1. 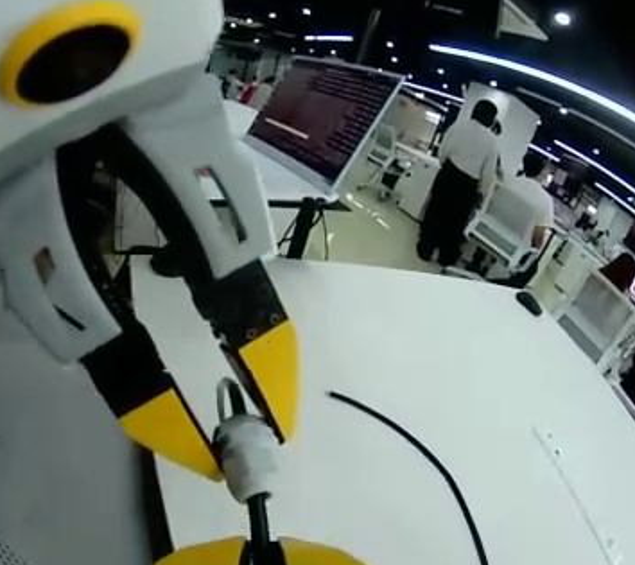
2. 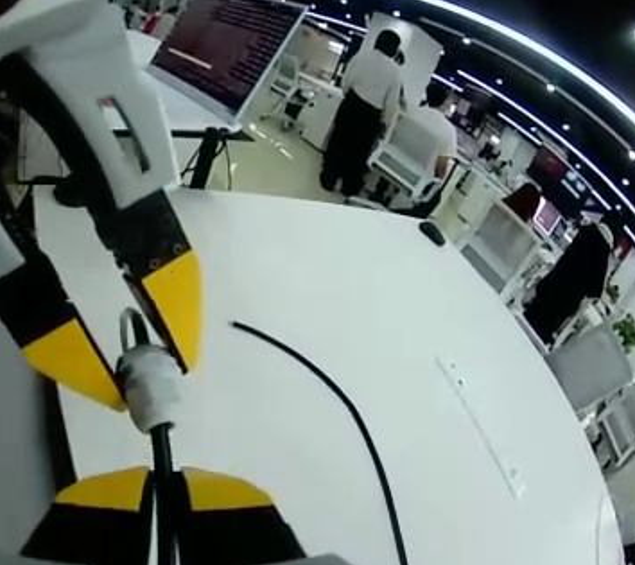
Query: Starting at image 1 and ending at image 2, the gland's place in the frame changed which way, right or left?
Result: left
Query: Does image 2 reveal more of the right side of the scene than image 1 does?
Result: yes
